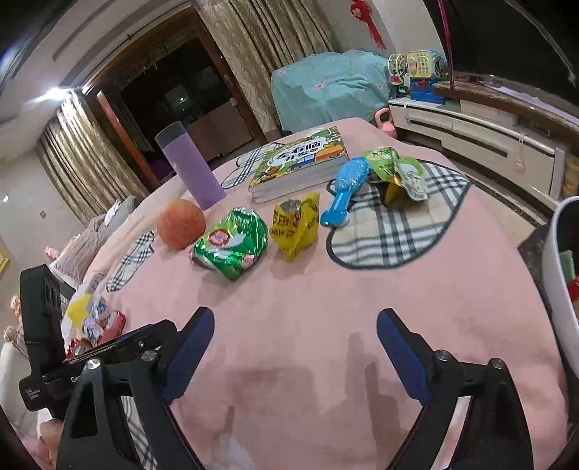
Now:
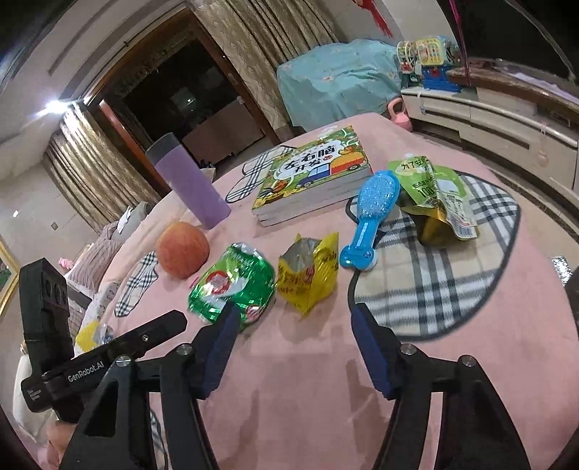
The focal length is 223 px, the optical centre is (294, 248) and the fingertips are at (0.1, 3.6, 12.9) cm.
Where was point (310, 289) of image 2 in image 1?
[297, 232]
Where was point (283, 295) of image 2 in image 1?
[275, 238]
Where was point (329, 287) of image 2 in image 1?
[311, 236]
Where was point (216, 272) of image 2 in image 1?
[218, 230]
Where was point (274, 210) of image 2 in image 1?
[267, 189]
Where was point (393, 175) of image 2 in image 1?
[365, 160]
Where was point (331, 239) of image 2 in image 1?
[313, 196]
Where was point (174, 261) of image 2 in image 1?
[175, 232]
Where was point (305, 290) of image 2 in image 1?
[293, 234]
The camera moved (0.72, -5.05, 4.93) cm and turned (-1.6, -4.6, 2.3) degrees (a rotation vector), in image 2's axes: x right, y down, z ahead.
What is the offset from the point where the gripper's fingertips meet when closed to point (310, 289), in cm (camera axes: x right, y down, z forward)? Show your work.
In image 1: (297, 232)
Lens distortion: small
Corrected for the turn = (297, 232) rotated by (1.6, 4.6, -2.3) degrees = (314, 225)
Parallax in y = 225 - 289 = -64 px
Pixels from centre = 225 - 248 = -23 px
Depth = (focal length * move down - pixels from centre * move ahead) / parallax = (223 * (-5.05) - (-23) * 4.93) / (-64) = (-1126.15 - (-113.39)) / (-64) = -1012.76 / (-64) = 15.8 cm
Right of the camera = (x - centre x) * depth / focal length = (310 - 294) * 15.8 / 223 = 1.1 cm
Down from the camera = (y - centre y) * depth / focal length = (289 - 248) * 15.8 / 223 = 2.9 cm
From the fingertips = (right, down, depth) - fingertips = (1.1, 2.9, 15.8) - (0.1, 3.6, 12.9) = (1.0, -0.7, 2.9) cm
Between the fingers? no
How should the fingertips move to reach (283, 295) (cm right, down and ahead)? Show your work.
In image 1: (275, 238)
Lens distortion: small
Corrected for the turn = (275, 238) rotated by (1.6, 4.6, -2.3) degrees = (292, 232)
Parallax in y = 232 - 295 = -63 px
Pixels from centre = 232 - 248 = -16 px
Depth = (focal length * move down - pixels from centre * move ahead) / parallax = (223 * (-5.05) - (-16) * 4.93) / (-63) = (-1126.15 - (-78.88)) / (-63) = -1047.27 / (-63) = 16.6 cm
Right of the camera = (x - centre x) * depth / focal length = (283 - 294) * 16.6 / 223 = -0.8 cm
Down from the camera = (y - centre y) * depth / focal length = (295 - 248) * 16.6 / 223 = 3.5 cm
From the fingertips = (right, down, depth) - fingertips = (-0.8, 3.5, 16.6) - (0.1, 3.6, 12.9) = (-0.9, -0.1, 3.7) cm
Between the fingers? no
